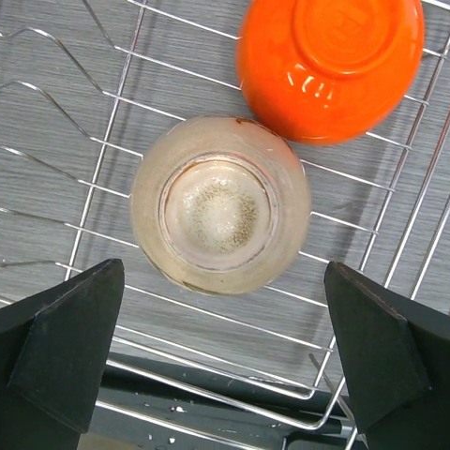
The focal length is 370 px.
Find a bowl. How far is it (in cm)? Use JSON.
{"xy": [326, 66], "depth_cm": 18.0}
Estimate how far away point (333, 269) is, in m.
0.135
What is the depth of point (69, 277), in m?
0.284
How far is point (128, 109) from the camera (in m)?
0.266
